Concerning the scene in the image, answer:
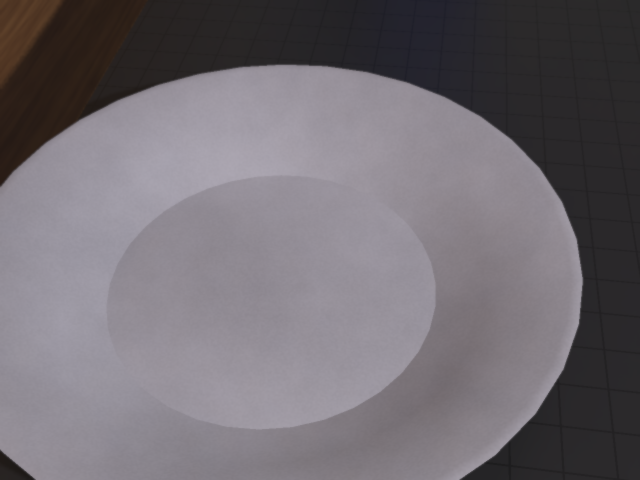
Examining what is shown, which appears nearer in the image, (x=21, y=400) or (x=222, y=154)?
(x=21, y=400)

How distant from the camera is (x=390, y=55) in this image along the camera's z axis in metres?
0.34

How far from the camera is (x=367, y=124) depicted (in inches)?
11.06

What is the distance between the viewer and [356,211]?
0.27m

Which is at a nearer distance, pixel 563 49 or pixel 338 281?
pixel 338 281

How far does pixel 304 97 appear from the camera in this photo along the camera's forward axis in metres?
0.29

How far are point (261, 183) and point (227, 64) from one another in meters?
0.08

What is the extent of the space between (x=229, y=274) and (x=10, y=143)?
0.34 meters

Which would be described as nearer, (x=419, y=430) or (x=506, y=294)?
(x=419, y=430)

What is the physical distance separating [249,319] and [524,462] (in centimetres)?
8.7

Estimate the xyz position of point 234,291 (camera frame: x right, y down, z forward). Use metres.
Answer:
(-0.026, 0.016, 0.244)

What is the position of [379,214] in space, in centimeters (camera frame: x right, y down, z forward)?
(2.0, -0.9, 26.5)

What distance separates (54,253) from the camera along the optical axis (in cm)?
24.6

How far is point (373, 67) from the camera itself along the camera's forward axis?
33.1cm

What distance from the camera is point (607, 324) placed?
23.6 centimetres

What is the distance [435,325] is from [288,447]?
0.06 metres

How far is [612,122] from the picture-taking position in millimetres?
301
